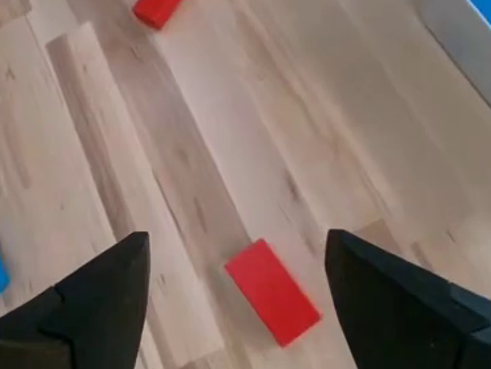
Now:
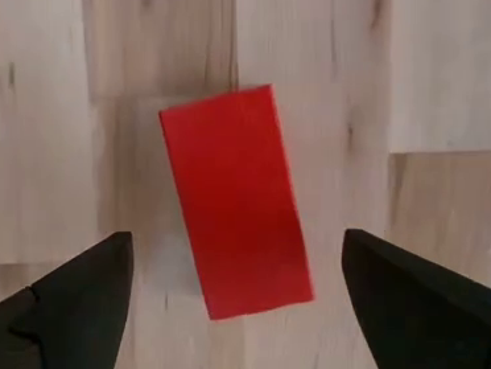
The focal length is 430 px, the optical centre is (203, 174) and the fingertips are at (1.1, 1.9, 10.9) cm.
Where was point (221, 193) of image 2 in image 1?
[261, 286]
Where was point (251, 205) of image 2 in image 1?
[274, 286]
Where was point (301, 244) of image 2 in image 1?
[301, 294]
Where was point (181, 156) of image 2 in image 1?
[240, 278]
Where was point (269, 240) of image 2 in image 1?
[287, 298]
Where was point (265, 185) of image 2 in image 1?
[278, 277]
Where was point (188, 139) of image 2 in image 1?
[239, 270]
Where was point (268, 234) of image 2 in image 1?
[286, 296]
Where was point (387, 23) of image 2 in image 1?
[300, 194]
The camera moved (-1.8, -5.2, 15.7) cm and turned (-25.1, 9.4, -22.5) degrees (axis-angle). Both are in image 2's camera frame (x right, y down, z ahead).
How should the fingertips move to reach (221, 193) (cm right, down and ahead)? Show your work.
Same point in image 1: (261, 286)
Lens distortion: small
With the camera's turn undone = (261, 286) rotated by (25.1, -9.4, 22.5) degrees = (181, 98)
Parallax in y = 98 − 193 = -95 px
Pixels from centre = 98 − 174 = -76 px
Depth = (focal length × move down − pixels from centre × move ahead) / parallax = (430 × (-5.2) − (-76) × 15.7) / (-95) = (-2236 − (-1193.2)) / (-95) = -1042.8 / (-95) = 11.0 cm
Right of the camera = (x − centre x) × depth / focal length = (221 − 203) × 11.0 / 430 = 0.5 cm
Down from the camera = (y − centre y) × depth / focal length = (193 − 174) × 11.0 / 430 = 0.5 cm
Offset = (right, down, depth) − fingertips = (0.5, 0.5, 11.0) − (1.1, 1.9, 10.9) = (-0.6, -1.4, 0.1) cm
Between the fingers? maybe
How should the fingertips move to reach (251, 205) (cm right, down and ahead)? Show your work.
Same point in image 1: (274, 286)
Lens distortion: small
With the camera's turn undone = (274, 286) rotated by (25.1, -9.4, 22.5) degrees = (193, 103)
Parallax in y = 103 − 205 = -102 px
Pixels from centre = 103 − 174 = -71 px
Depth = (focal length × move down − pixels from centre × move ahead) / parallax = (430 × (-5.2) − (-71) × 15.7) / (-102) = (-2236 − (-1114.7)) / (-102) = -1121.3 / (-102) = 11.0 cm
Right of the camera = (x − centre x) × depth / focal length = (251 − 203) × 11.0 / 430 = 1.2 cm
Down from the camera = (y − centre y) × depth / focal length = (205 − 174) × 11.0 / 430 = 0.8 cm
Offset = (right, down, depth) − fingertips = (1.2, 0.8, 11.0) − (1.1, 1.9, 10.9) = (0.1, -1.1, 0.1) cm
Between the fingers? maybe
